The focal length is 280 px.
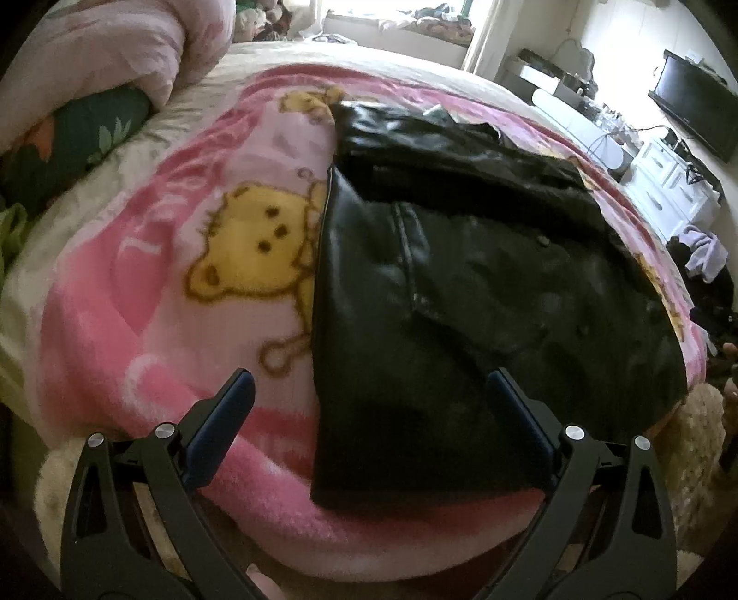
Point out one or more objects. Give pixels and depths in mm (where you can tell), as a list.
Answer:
- dark floral pillow (69,143)
- black leather jacket (461,286): 198 mm
- TV (697,111)
- pink bear-print blanket (152,286): 166 mm

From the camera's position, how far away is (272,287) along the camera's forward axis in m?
0.183

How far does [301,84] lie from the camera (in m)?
0.493

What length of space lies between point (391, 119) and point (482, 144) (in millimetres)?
145

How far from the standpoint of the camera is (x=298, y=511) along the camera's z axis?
3.93 inches

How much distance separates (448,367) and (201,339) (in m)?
0.150

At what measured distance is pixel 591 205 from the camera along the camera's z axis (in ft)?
1.006

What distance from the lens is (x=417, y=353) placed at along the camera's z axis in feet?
0.517

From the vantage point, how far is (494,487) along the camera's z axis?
0.392 ft

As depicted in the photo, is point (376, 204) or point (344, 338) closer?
point (344, 338)

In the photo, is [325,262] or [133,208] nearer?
[325,262]

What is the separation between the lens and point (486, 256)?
0.745 feet

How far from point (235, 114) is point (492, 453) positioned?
542 millimetres

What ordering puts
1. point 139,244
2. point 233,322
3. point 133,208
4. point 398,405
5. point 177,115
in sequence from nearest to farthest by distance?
point 398,405 < point 233,322 < point 139,244 < point 133,208 < point 177,115

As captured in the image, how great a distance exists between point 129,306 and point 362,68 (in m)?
0.990

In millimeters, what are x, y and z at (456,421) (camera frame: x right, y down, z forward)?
(47, 69, 138)

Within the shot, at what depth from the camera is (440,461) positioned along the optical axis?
12.4 centimetres

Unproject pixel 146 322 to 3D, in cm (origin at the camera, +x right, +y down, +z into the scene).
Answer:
(-15.2, 1.9, 15.0)
